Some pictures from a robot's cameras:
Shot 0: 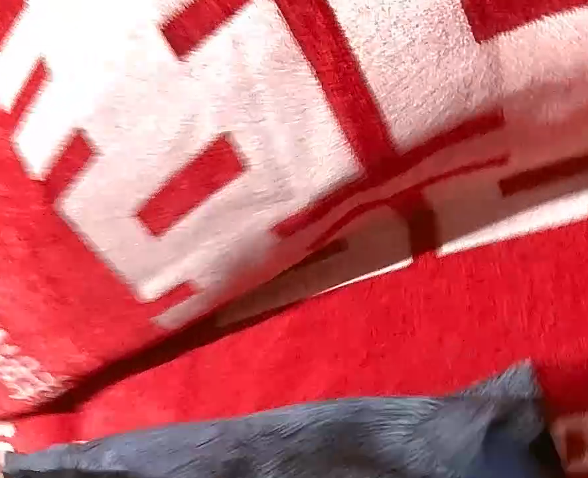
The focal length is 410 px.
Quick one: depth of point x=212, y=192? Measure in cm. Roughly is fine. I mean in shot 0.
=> 18 centimeters
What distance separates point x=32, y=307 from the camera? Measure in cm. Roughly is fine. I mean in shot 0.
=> 27 centimeters
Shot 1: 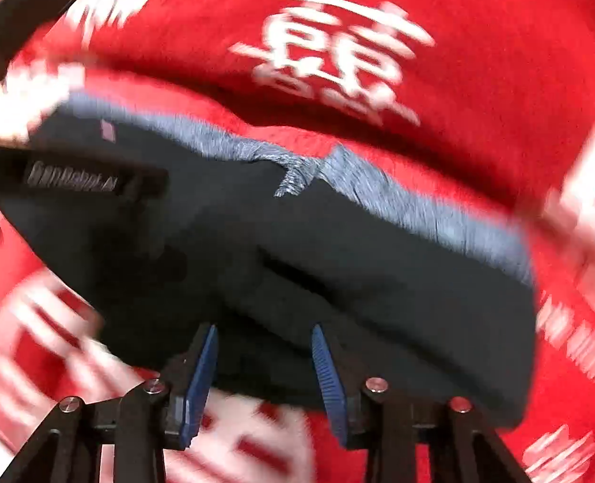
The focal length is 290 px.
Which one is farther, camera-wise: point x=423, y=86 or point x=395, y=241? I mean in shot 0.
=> point x=395, y=241
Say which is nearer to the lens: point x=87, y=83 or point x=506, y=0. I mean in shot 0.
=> point x=506, y=0
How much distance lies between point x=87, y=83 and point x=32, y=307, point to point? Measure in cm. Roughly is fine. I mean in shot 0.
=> 19 centimeters
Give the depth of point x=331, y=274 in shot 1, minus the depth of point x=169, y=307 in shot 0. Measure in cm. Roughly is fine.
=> -5 centimeters
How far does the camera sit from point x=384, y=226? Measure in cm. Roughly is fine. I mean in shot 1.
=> 22 centimeters
